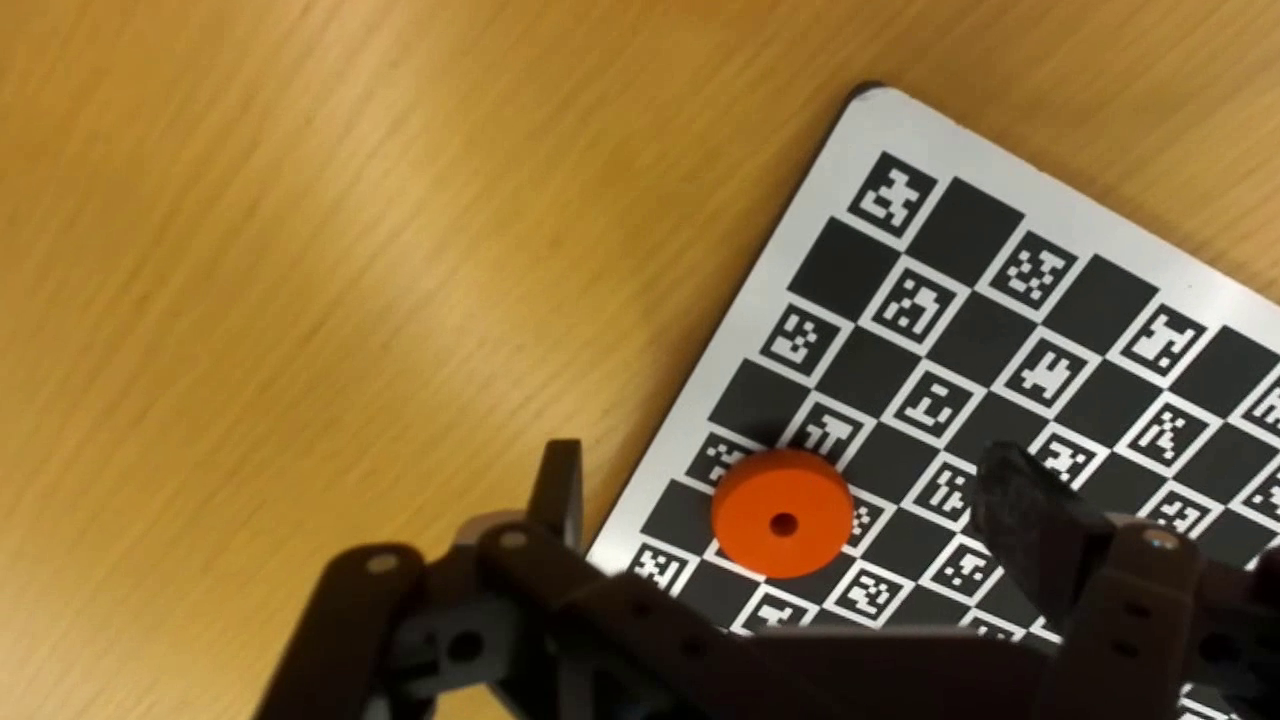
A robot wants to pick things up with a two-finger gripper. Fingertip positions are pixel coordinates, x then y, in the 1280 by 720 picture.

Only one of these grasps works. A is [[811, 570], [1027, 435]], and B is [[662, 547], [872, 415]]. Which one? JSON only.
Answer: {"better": "B", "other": "slips"}

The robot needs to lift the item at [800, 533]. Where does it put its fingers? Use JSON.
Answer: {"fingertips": [[673, 530], [889, 479]]}

